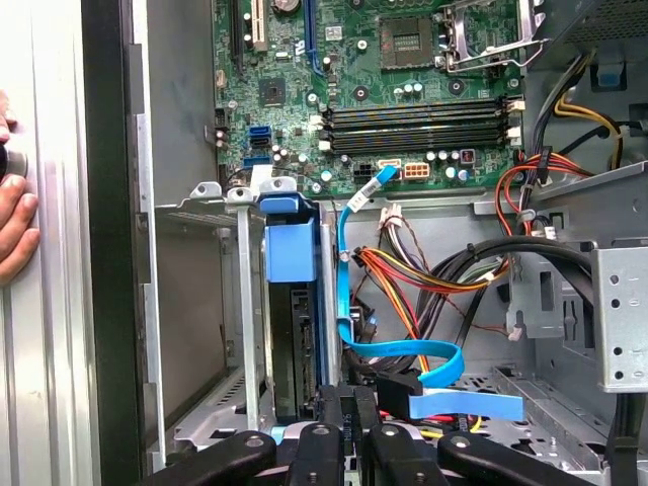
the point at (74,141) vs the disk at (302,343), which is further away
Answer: the point at (74,141)
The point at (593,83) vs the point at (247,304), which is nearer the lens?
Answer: the point at (247,304)
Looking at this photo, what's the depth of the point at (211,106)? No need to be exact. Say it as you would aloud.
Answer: thirty-three centimetres
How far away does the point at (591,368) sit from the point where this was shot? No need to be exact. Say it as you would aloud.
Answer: twenty-four centimetres
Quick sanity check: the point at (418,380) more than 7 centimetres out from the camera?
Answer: yes
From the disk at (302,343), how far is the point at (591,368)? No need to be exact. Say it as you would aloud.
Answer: eighteen centimetres
